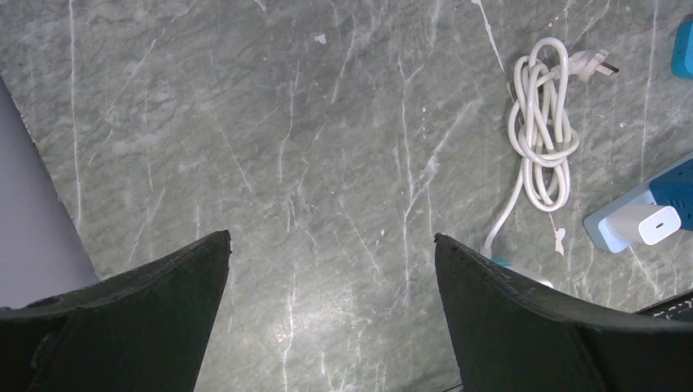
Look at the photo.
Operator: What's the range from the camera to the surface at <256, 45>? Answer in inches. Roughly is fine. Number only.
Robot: 15
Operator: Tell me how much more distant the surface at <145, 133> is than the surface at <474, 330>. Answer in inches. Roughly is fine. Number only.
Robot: 11
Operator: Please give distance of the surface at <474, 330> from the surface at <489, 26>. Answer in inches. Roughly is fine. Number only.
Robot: 15
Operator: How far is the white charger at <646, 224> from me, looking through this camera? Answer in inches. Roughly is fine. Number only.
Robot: 14
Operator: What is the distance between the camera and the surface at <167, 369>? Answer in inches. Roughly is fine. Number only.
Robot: 4
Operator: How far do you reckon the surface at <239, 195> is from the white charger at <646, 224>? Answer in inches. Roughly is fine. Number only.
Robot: 17
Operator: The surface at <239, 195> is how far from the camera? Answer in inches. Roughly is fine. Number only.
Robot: 15
